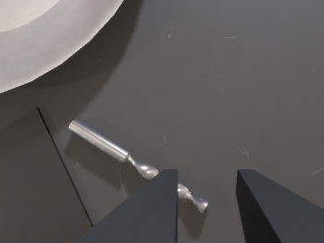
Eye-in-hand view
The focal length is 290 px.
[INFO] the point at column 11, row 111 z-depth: 21 cm
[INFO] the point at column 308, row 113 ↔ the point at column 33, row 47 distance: 18 cm
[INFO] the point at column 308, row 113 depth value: 16 cm
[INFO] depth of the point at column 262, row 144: 17 cm
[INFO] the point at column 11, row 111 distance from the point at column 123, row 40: 9 cm
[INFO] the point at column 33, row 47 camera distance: 20 cm
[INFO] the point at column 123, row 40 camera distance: 20 cm
